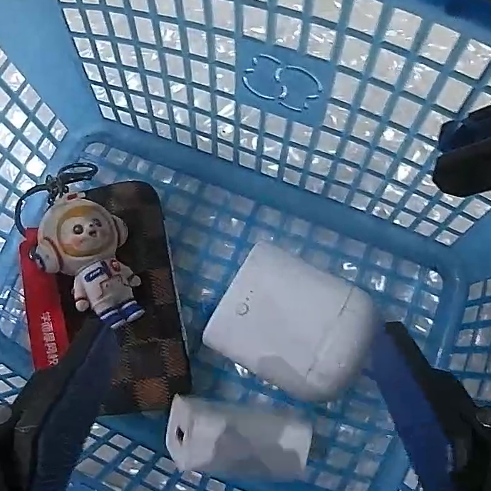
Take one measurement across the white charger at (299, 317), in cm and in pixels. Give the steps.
Real size: about 4.9 cm
Edges: (265, 380), (325, 272)
Size in the image = sqrt((325 - 265)^2 + (380 - 272)^2) = 124 px
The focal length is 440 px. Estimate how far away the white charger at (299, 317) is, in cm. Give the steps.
Depth = focal length * real size / size in the image = 440 * 4.9 / 124 = 17.4 cm
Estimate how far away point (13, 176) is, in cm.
19.8
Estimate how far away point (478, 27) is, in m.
0.093
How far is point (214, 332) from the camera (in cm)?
16.8
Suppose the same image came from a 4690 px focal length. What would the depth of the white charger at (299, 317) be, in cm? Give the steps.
Depth = focal length * real size / size in the image = 4690 * 4.9 / 124 = 185.3 cm
